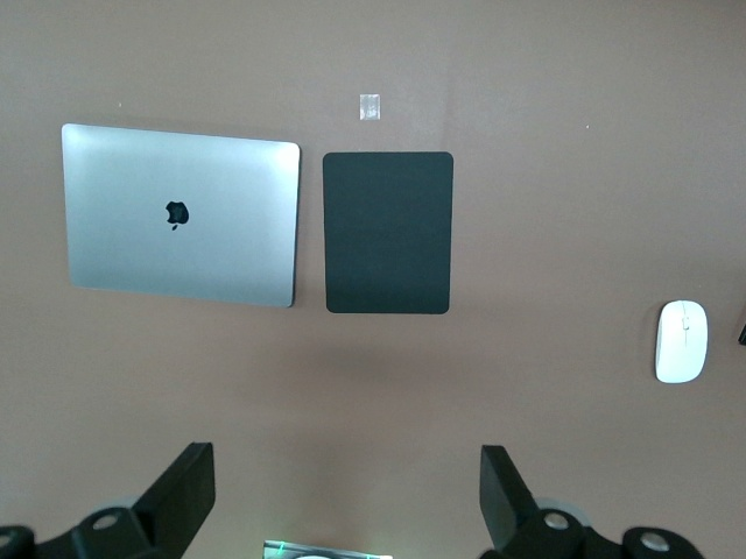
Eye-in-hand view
### From a fixed spot the same distance from both, which of the silver laptop seen at (x=177, y=214) or the white mouse seen at (x=682, y=326) would need more zoom to fill the frame?
A: the white mouse
B: the silver laptop
A

### If the white mouse seen at (x=682, y=326) is the target, which direction of camera turn would correct the aim, left or right?
A: left
B: right
B

### Which way in the image should the white mouse seen at (x=682, y=326) be dragged so it ends up nearer the silver laptop seen at (x=177, y=214), right or left?
A: left
B: right
A

### Splitting the image down the middle, would the right piece hold less or more of the silver laptop seen at (x=177, y=214) than the left piece?
A: more
B: less
B

### In image coordinates where y increases downward, which object has the bigger y value: the white mouse seen at (x=682, y=326) or the silver laptop seen at (x=177, y=214)?
A: the silver laptop
B: the white mouse
B

### Held up at the same distance, which would hide a smaller area of the wall behind it, the silver laptop seen at (x=177, y=214) or the white mouse seen at (x=682, y=326)?
A: the silver laptop
B: the white mouse
B

